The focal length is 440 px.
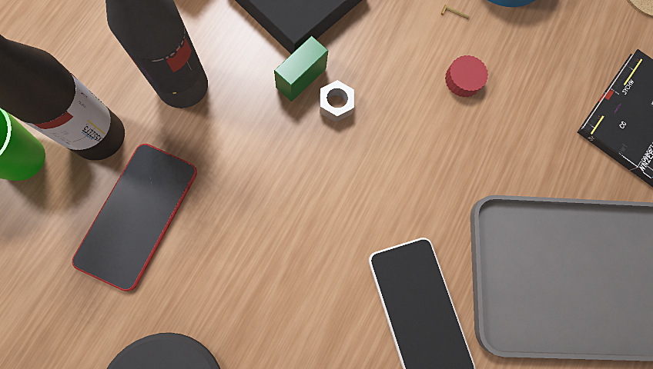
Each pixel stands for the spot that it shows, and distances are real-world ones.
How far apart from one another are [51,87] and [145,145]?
0.139 m

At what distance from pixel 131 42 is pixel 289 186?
0.215 meters

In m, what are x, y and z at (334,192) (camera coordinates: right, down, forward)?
(0.009, 0.009, 0.505)

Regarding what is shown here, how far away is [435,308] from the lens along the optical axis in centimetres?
47.5

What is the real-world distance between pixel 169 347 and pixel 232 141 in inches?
9.04

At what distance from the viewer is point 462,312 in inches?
19.04

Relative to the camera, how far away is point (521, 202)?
513 mm

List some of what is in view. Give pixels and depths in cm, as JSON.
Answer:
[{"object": "nut", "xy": [339, 91], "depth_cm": 52.1}, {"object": "cap", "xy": [466, 76], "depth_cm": 52.8}, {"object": "box", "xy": [301, 68], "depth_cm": 48.8}, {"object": "phone", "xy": [135, 217], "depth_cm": 47.7}]

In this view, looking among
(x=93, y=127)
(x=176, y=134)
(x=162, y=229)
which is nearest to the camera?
(x=93, y=127)

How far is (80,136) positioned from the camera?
43.1 cm

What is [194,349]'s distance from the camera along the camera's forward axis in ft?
1.449

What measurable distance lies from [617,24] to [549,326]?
401 mm

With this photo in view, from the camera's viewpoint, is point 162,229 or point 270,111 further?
point 270,111

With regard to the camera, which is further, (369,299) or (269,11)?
(269,11)

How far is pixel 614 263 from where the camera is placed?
0.503 metres

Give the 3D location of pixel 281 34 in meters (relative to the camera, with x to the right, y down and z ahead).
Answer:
(-0.053, -0.175, 0.518)

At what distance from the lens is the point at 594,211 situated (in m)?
0.516

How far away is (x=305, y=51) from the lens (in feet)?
1.617
